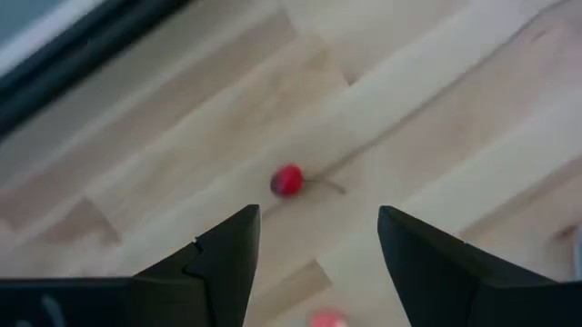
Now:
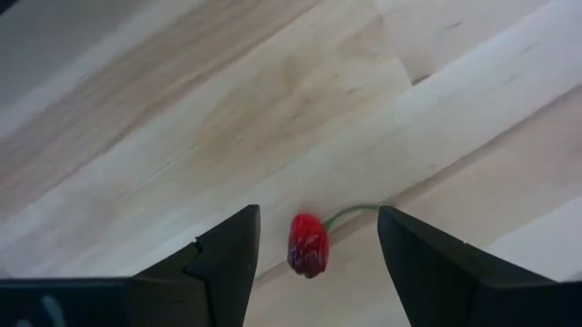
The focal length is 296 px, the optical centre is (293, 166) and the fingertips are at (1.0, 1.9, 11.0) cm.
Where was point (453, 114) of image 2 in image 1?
[377, 102]
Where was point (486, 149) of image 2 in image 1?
[404, 121]
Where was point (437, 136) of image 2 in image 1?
[369, 116]
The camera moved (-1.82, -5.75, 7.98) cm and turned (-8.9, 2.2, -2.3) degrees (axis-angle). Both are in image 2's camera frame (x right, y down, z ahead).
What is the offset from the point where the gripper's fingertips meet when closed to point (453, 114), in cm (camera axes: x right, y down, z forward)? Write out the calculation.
Same point in image 1: (377, 102)
Lens distortion: small
With the camera's turn undone = (377, 102) rotated by (8.9, -2.2, 2.3) degrees = (372, 56)
Parallax in x = 372 - 453 = -81 px
Pixels from centre = 372 - 293 = 79 px
Depth = (focal length × move right - pixels from centre × move ahead) / parallax = (296 × (-1.82) - 79 × 7.98) / (-81) = (-538.72 - 630.42) / (-81) = -1169.14 / (-81) = 14.4 cm
Right of the camera = (x - centre x) × depth / focal length = (453 - 293) × 14.4 / 296 = 7.8 cm
Down from the camera = (y - centre y) × depth / focal length = (114 - 166) × 14.4 / 296 = -2.5 cm
From the fingertips = (right, down, depth) - fingertips = (7.8, -2.5, 14.4) - (1.0, 1.9, 11.0) = (6.8, -4.4, 3.4) cm
If I closed now, would that point be between the fingertips? no
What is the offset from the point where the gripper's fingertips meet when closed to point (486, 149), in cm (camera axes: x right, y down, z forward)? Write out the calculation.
Same point in image 1: (404, 121)
Lens distortion: small
With the camera's turn undone = (404, 121) rotated by (8.9, -2.2, 2.3) degrees = (398, 78)
Parallax in x = 398 - 486 = -88 px
Pixels from centre = 398 - 293 = 105 px
Depth = (focal length × move right - pixels from centre × move ahead) / parallax = (296 × (-1.82) - 105 × 7.98) / (-88) = (-538.72 - 837.9) / (-88) = -1376.62 / (-88) = 15.6 cm
Right of the camera = (x - centre x) × depth / focal length = (486 - 293) × 15.6 / 296 = 10.2 cm
Down from the camera = (y - centre y) × depth / focal length = (149 - 166) × 15.6 / 296 = -0.9 cm
From the fingertips = (right, down, depth) - fingertips = (10.2, -0.9, 15.6) - (1.0, 1.9, 11.0) = (9.2, -2.8, 4.6) cm
If I closed now, would that point be between the fingertips? no
